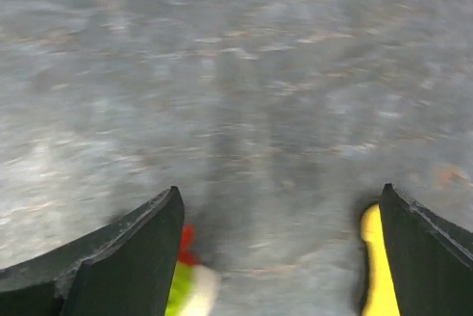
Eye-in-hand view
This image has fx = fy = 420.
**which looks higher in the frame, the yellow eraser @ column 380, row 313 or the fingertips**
The fingertips

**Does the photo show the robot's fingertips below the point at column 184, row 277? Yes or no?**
No

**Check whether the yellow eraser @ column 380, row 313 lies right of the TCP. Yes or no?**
Yes

